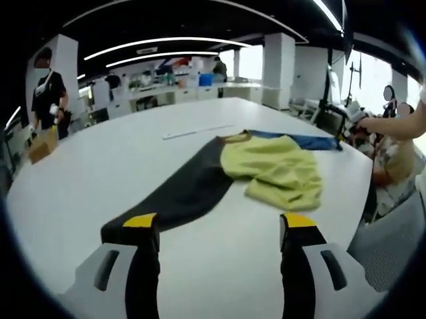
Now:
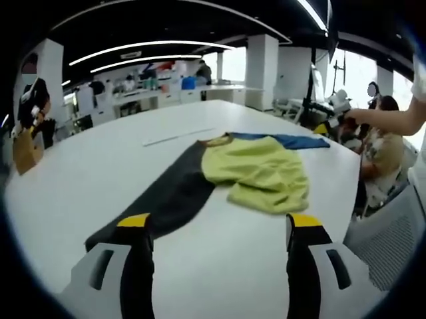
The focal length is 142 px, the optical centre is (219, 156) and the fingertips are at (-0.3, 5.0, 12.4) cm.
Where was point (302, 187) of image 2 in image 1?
[316, 187]
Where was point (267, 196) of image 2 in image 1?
[282, 193]
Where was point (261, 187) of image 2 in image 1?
[278, 184]
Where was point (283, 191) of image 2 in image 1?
[298, 189]
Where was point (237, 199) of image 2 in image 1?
[254, 194]
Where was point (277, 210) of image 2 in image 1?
[292, 207]
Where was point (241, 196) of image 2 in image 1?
[258, 191]
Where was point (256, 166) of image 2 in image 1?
[273, 164]
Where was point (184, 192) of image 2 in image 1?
[202, 185]
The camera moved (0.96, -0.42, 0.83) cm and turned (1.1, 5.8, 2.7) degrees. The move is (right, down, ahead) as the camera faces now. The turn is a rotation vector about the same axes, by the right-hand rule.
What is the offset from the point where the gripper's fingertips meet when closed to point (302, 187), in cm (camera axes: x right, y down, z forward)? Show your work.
Match in image 1: (316, 187)
Lens distortion: too large to triangulate
Estimated depth ≈ 25.5 cm
Right of the camera ≈ 17.5 cm
Down from the camera ≈ 6.6 cm
Offset = (right, down, depth) - fingertips = (17.5, 6.6, 25.5) - (-0.3, 5.0, 12.4) = (17.8, 1.6, 13.1) cm
Would the fingertips close on that exact spot? no
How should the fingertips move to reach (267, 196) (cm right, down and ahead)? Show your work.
Match in image 1: (282, 193)
Lens distortion: small
With the camera's turn undone = (282, 193) rotated by (-1.1, -5.8, -2.7) degrees = (267, 192)
Disparity in y = 192 - 196 = -4 px, too small to triangulate
Estimated depth ≈ 25.0 cm
Right of the camera ≈ 9.1 cm
Down from the camera ≈ 7.6 cm
Offset = (right, down, depth) - fingertips = (9.1, 7.6, 25.0) - (-0.3, 5.0, 12.4) = (9.4, 2.6, 12.6) cm
Would the fingertips close on that exact spot? no
